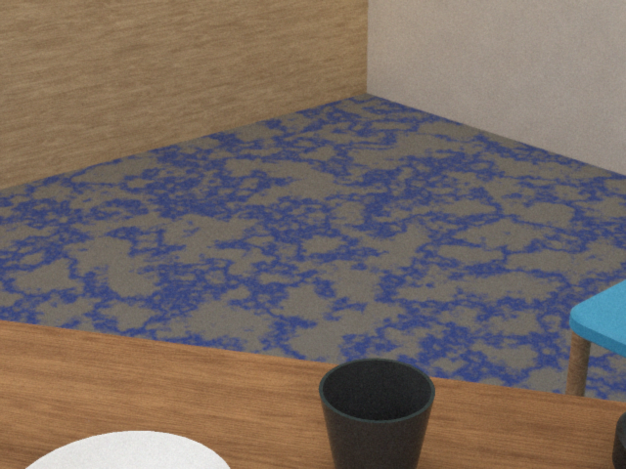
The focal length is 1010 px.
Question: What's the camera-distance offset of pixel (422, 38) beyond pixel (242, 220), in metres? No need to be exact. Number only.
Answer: 0.8

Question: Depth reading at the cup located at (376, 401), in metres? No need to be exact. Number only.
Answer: 0.8

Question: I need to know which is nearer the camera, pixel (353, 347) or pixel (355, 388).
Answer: pixel (355, 388)

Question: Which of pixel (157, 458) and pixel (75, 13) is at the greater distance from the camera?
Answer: pixel (75, 13)

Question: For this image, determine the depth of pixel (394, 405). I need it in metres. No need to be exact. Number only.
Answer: 0.8

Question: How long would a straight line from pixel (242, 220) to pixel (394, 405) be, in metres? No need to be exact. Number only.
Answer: 2.1

